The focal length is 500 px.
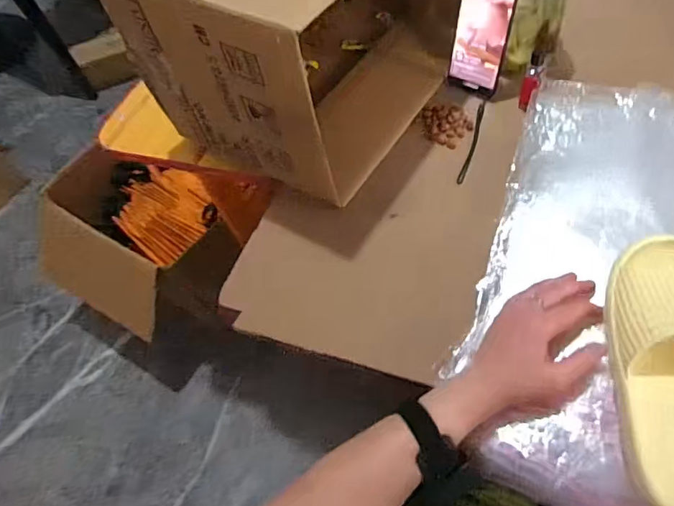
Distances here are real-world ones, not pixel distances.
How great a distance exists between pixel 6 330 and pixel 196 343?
19.33 inches

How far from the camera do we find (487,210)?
59.0cm

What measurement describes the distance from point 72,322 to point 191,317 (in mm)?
372

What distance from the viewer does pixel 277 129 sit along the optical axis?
1.855ft

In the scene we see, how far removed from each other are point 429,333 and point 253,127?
312mm

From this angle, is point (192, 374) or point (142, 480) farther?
point (192, 374)

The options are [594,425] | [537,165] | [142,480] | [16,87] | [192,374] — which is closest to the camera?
[594,425]

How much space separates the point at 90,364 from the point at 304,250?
1014 mm

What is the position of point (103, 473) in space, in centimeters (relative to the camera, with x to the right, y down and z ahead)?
(-52.6, 50.6, 128.7)

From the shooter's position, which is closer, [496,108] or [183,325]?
[496,108]

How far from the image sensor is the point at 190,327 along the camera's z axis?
131.2 centimetres

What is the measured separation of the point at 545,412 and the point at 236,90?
0.456 meters

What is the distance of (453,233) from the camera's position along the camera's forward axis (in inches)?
23.25

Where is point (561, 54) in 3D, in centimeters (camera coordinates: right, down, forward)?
(33.6, -29.7, 69.1)

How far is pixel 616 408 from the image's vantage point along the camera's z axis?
42.1 centimetres

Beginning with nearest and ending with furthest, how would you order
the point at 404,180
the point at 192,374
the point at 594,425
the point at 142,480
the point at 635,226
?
the point at 594,425, the point at 635,226, the point at 404,180, the point at 142,480, the point at 192,374

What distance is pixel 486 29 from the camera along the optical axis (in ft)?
2.089

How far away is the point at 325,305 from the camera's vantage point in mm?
576

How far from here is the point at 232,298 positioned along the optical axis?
59.0 cm

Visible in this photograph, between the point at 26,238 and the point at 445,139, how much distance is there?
1457 millimetres

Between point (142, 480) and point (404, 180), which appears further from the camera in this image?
point (142, 480)

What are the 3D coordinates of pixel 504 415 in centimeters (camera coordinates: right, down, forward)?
(16.0, 15.4, 46.1)

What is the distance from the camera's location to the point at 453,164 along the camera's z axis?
63.5 cm
